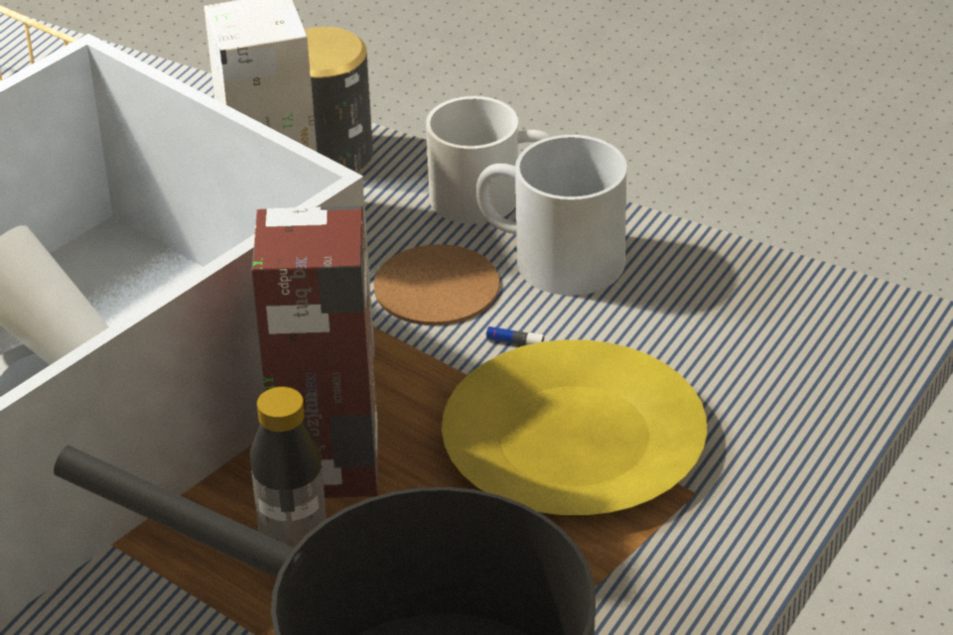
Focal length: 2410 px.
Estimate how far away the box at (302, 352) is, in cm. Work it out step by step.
True span ≈ 7.5 cm
Edge pixels: (261, 356), (371, 348)
Span in pixels = sqrt((371 - 261)^2 + (356 - 348)^2) = 110 px
Depth = focal length * true span / span in pixels = 2410 * 7.5 / 110 = 164.3 cm
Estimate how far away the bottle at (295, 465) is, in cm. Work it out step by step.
True span ≈ 4.5 cm
Edge pixels: (252, 470), (320, 463)
Span in pixels = sqrt((320 - 252)^2 + (470 - 463)^2) = 68 px
Depth = focal length * true span / span in pixels = 2410 * 4.5 / 68 = 159.5 cm
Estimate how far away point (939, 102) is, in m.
3.694
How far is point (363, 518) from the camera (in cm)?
155.6
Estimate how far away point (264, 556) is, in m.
1.516
